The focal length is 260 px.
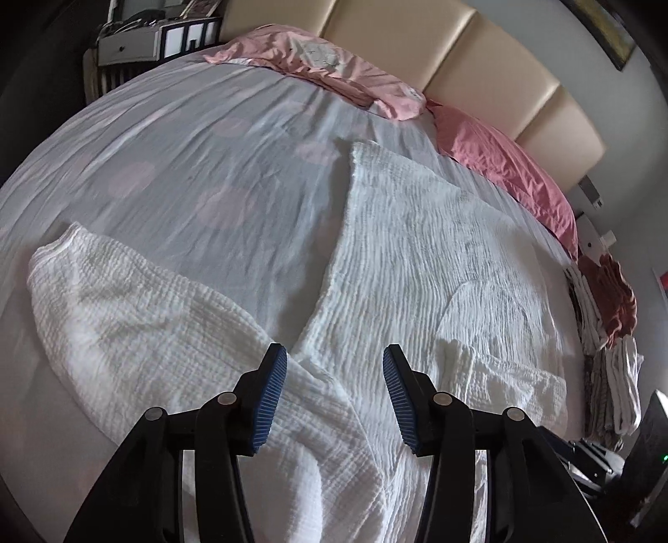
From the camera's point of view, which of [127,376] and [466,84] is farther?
[466,84]

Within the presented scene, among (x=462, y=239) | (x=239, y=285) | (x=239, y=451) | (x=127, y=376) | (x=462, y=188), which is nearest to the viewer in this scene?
(x=239, y=451)

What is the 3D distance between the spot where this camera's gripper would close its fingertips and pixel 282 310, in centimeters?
11.5

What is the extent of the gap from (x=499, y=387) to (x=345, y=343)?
228mm

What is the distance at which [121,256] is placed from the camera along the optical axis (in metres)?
0.196

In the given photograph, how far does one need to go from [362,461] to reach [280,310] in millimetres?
156

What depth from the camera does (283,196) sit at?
0.305 m

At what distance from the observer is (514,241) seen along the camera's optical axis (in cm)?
48.5

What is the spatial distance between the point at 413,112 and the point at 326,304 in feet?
2.289

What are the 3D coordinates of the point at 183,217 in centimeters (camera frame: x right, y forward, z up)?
(-16.6, 24.4, 7.1)

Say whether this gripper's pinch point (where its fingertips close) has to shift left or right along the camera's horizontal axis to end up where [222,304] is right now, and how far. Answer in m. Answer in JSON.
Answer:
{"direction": "left", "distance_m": 0.095}

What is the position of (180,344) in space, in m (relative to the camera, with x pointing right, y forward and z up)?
(-0.131, 0.186, -0.054)

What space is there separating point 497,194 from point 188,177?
74.5 centimetres

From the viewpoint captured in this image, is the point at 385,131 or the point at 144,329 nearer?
the point at 144,329

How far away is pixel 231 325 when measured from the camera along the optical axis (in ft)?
0.664

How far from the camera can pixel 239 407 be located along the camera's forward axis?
7.3 centimetres

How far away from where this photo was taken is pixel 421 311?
28.5cm

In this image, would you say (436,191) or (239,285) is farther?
(436,191)

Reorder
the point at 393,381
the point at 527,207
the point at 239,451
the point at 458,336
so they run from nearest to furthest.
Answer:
the point at 239,451 → the point at 393,381 → the point at 458,336 → the point at 527,207

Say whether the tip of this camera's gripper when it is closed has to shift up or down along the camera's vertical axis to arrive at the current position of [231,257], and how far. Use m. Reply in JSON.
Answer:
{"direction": "up", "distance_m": 0.060}

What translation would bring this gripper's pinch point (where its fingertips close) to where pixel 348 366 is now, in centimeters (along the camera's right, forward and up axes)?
(1.3, 9.3, -4.2)

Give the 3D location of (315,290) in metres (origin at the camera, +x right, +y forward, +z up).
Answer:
(-0.019, 0.259, -0.008)

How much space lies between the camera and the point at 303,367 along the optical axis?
0.663 feet

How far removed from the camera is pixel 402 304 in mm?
281

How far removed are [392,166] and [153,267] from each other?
0.400 meters

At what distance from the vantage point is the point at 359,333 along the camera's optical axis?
24.4cm

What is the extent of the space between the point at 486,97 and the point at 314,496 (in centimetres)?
125.7
